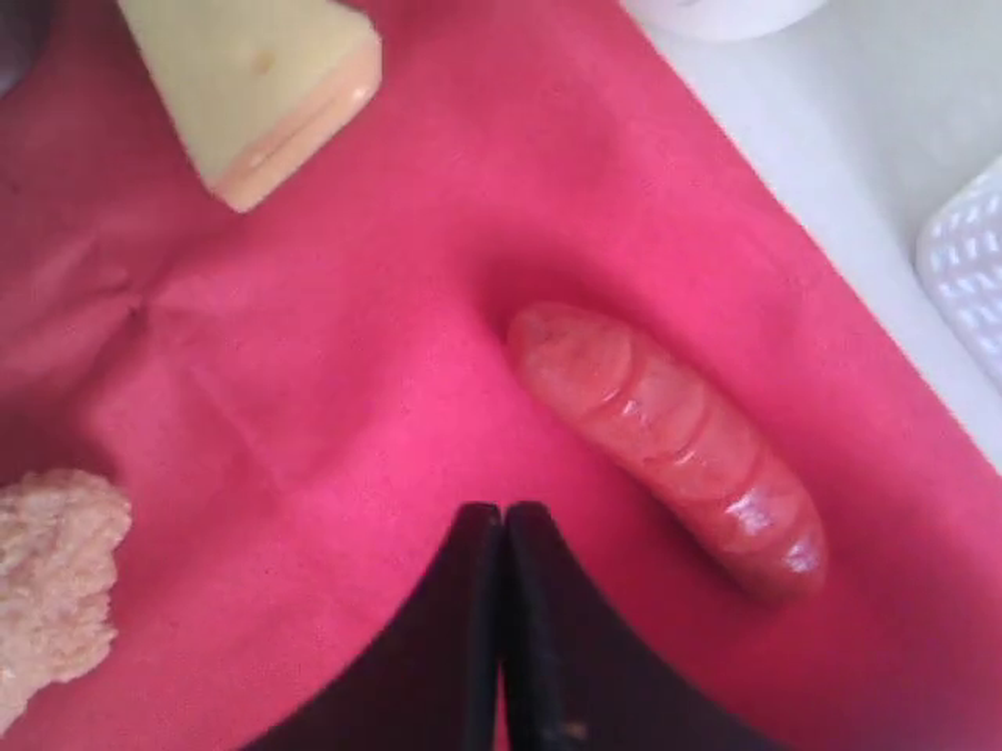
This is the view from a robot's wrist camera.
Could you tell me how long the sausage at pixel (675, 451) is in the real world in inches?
3.6
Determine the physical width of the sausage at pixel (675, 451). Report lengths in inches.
1.1
